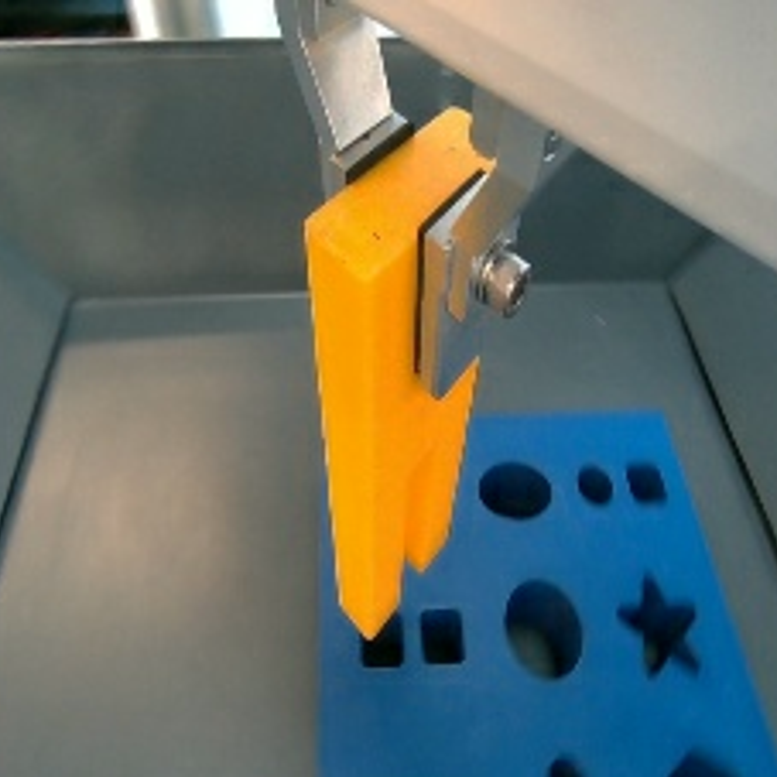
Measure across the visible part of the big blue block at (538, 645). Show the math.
Physical span ≈ 22.6 cm
Edge pixels: (323, 645), (737, 645)
Span in the image = 737 - 323 = 414 px
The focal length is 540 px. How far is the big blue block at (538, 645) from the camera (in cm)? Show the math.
Distance from the camera = focal length × physical span / span in the image = 540 × 22.6 / 414 = 29.5 cm
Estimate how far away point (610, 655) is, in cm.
28.6
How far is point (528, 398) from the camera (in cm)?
42.7
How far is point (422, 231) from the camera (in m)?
0.118
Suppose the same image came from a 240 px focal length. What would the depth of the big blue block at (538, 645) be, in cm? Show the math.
Distance from the camera = focal length × physical span / span in the image = 240 × 22.6 / 414 = 13.1 cm
